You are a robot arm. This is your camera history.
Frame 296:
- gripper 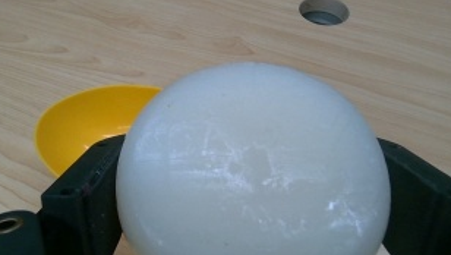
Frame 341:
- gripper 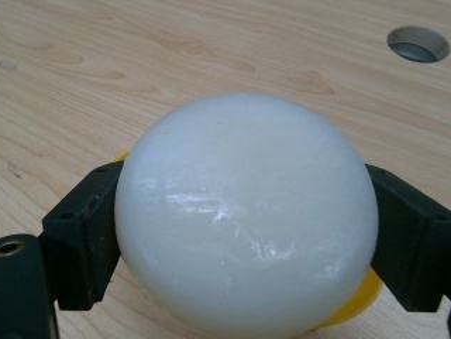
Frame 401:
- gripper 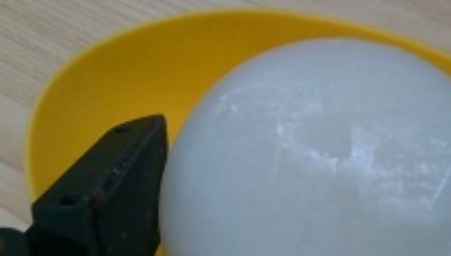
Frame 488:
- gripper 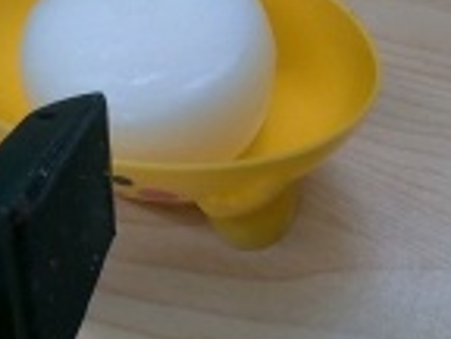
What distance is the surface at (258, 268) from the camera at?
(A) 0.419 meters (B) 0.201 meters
B
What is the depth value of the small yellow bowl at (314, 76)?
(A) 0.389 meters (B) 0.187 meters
B
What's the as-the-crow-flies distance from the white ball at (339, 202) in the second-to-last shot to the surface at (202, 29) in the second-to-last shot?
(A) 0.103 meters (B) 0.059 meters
B
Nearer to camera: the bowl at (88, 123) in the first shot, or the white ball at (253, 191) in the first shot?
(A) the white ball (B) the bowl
A
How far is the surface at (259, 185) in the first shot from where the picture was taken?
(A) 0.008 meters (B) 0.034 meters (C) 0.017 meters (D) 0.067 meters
D
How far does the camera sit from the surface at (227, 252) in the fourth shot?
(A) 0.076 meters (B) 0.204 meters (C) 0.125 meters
B
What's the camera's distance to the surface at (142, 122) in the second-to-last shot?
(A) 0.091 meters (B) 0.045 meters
A
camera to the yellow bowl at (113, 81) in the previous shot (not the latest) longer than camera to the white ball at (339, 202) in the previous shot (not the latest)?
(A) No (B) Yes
B
